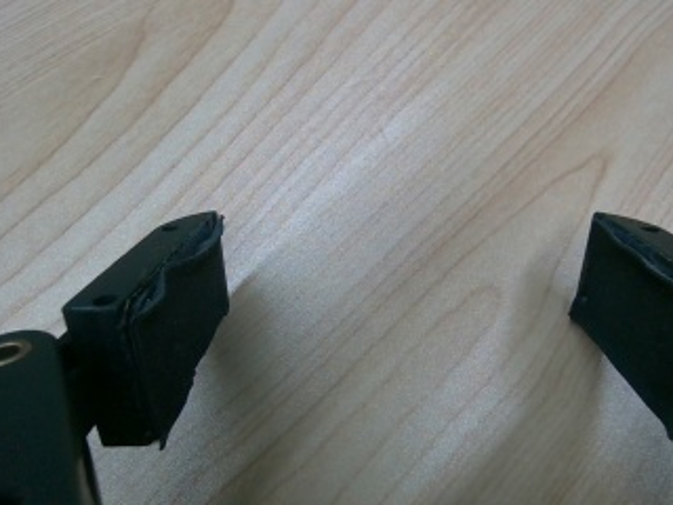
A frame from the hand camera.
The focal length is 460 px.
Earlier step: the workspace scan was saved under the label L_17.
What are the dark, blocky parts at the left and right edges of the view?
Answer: They are the fingers of a gripper.
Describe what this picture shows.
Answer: Two black gripper fingers are spread apart above a bare, light wood-grain surface.
Could you check which is nearer to the camera, point (x=610, y=434) or the pale wooden table at (x=398, y=127)? Use a full sentence.
Answer: Depth-wise, of point (x=610, y=434) and the pale wooden table at (x=398, y=127), the nearer is point (x=610, y=434).
I need the actual distance from point (x=93, y=270) to the pale wooden table at (x=398, y=127), not the on-screen one. Give it in cm. Use a full sentence.
Answer: The segment joining point (x=93, y=270) and the pale wooden table at (x=398, y=127) has a length of 8.3 cm.
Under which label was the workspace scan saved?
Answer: L_17
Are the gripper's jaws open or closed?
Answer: The gripper's jaws are open.
